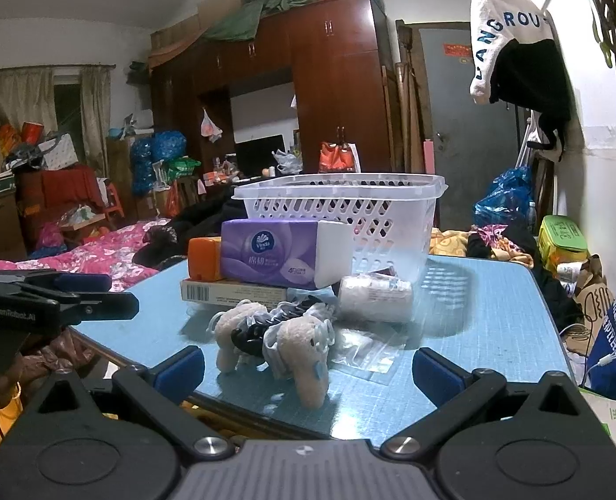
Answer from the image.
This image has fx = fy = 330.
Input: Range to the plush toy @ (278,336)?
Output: Close to 21 centimeters.
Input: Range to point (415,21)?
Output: Close to 243 centimeters.
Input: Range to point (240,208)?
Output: Close to 170 centimeters.
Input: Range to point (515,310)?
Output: Close to 31 centimeters.
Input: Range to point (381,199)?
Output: Close to 36 centimeters.
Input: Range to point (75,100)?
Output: Close to 279 centimeters.
